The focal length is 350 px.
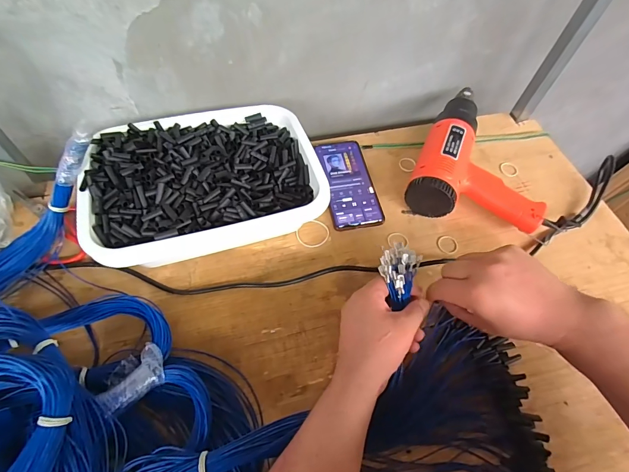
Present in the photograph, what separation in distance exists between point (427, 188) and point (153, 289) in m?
0.388

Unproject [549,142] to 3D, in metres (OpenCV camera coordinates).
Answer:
(0.420, -0.167, 0.628)

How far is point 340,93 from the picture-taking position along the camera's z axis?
62.4 cm

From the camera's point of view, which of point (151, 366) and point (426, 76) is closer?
point (151, 366)

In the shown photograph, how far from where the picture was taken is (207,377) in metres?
0.393

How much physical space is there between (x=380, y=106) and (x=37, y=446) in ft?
2.180

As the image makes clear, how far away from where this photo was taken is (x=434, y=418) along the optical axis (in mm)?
387

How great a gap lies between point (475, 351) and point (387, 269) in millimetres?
147

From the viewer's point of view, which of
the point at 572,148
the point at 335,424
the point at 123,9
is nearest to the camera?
the point at 335,424

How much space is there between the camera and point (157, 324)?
0.395 metres

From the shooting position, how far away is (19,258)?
423 millimetres

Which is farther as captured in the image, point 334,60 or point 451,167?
point 334,60

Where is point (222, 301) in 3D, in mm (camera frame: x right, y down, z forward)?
(-117, 83, 445)

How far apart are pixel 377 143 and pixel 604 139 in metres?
0.778

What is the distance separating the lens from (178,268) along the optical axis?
46.6cm

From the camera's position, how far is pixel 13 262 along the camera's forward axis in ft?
1.377

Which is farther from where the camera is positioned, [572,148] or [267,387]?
[572,148]

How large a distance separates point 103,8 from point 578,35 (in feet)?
2.204

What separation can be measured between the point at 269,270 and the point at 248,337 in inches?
3.65

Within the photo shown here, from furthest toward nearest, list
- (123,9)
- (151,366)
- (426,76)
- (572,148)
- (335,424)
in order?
(572,148) → (426,76) → (123,9) → (151,366) → (335,424)

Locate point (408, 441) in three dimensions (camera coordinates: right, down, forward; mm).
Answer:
(100, 219, 375)

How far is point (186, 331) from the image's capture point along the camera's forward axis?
1.381 ft

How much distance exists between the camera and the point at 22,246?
1.379 ft
